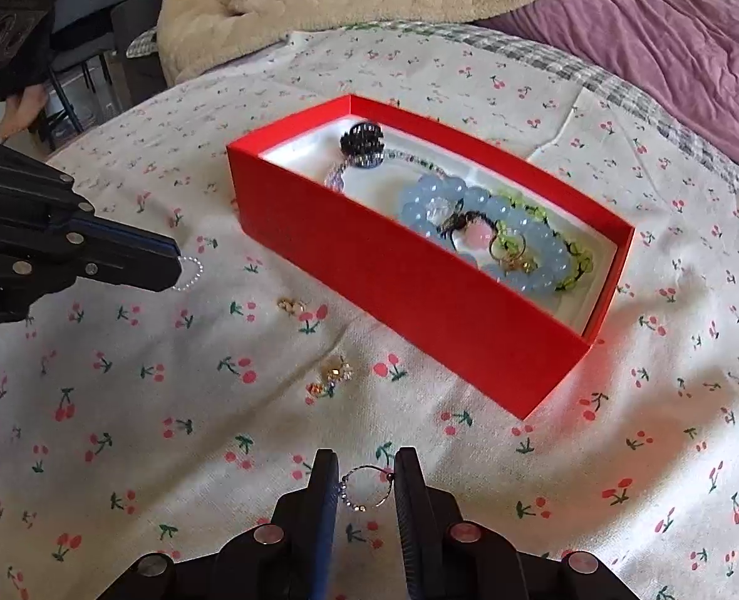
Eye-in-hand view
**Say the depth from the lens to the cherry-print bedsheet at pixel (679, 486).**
The depth is 10.4 centimetres.

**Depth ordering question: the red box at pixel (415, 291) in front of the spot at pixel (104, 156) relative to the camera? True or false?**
True.

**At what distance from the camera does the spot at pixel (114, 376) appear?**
The depth is 14.8 centimetres.

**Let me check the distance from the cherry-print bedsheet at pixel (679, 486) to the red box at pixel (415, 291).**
approx 13.6 centimetres

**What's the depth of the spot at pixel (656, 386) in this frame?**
About 15.3 centimetres from the camera.

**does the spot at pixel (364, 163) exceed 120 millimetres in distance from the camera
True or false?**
True.

